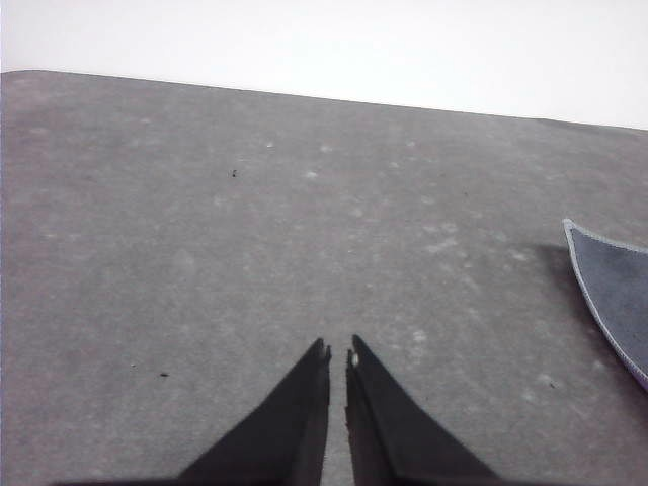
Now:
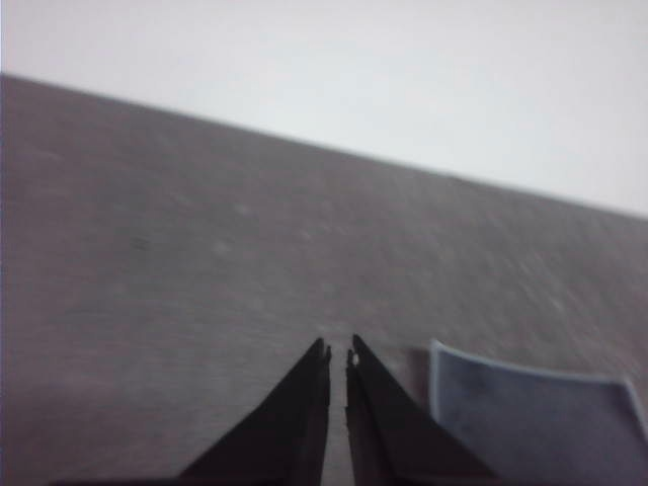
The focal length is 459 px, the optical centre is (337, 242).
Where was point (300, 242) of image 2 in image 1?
[391, 172]
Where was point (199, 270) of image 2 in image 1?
[295, 194]
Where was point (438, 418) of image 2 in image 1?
[587, 297]
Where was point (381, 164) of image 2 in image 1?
[460, 117]
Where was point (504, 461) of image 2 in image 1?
out of view
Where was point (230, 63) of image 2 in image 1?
[298, 35]
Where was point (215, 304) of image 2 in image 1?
[315, 216]
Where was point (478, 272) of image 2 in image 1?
[593, 186]
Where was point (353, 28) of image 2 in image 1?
out of view
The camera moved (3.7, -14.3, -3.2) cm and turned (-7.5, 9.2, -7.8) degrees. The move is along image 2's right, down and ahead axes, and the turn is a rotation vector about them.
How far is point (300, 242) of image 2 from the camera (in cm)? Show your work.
Same point in image 1: (391, 172)
Lens distortion: small
With the camera's turn undone = (391, 172) rotated by (7.5, -9.2, 7.8) degrees = (331, 113)
Shift in y = 113 - 242 = -129 px
Pixels from centre = 113 - 242 = -129 px
Depth = (focal length * move down - pixels from centre * move ahead) / shift = (459 * (-14.3) - (-129) * (-3.2)) / (-129) = (-6563.7 - 412.8) / (-129) = -6976.5 / (-129) = 54.1 cm
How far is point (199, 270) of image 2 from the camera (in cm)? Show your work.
Same point in image 1: (295, 194)
Lens distortion: small
With the camera's turn undone = (295, 194) rotated by (7.5, -9.2, 7.8) degrees = (229, 119)
Shift in y = 119 - 270 = -151 px
Pixels from centre = 119 - 242 = -123 px
Depth = (focal length * move down - pixels from centre * move ahead) / shift = (459 * (-14.3) - (-123) * (-3.2)) / (-151) = (-6563.7 - 393.6) / (-151) = -6957.3 / (-151) = 46.1 cm
